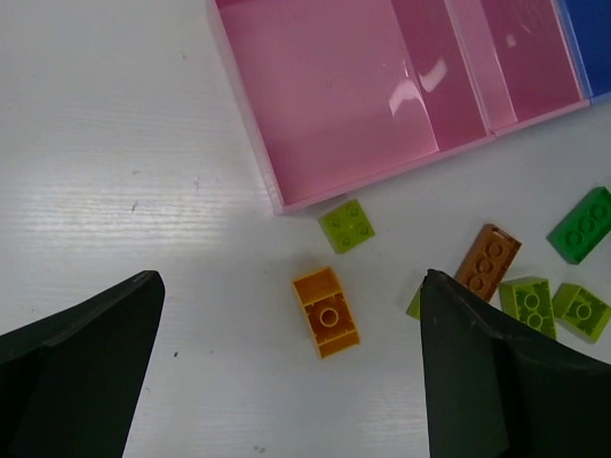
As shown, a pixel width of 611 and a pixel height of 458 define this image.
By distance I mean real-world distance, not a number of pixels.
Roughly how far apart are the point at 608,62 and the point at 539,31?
0.086 metres

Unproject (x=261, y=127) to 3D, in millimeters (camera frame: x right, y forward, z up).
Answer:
(-34, 346, 78)

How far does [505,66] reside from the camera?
374 mm

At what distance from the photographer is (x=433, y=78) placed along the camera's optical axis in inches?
13.50

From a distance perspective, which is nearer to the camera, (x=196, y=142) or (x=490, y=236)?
(x=196, y=142)

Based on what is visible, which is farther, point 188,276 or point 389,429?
point 389,429

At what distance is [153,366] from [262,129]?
199 millimetres

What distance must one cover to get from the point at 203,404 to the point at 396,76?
30.0cm

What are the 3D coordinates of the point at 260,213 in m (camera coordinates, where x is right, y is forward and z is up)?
(-0.035, 0.349, 0.012)

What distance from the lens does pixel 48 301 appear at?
1.066 feet

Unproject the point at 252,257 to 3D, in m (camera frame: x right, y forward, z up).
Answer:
(-0.042, 0.348, -0.022)

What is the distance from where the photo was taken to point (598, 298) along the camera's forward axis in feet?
1.295

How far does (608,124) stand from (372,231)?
0.238m

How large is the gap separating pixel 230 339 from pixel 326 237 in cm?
10.9

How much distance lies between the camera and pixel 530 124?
1.000ft

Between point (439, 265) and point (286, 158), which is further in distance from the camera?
point (439, 265)

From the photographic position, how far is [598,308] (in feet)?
1.233

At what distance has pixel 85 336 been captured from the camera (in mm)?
100

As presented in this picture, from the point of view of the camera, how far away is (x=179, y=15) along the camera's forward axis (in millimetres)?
340

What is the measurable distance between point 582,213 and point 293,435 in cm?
30.4

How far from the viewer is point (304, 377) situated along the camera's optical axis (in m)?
0.355
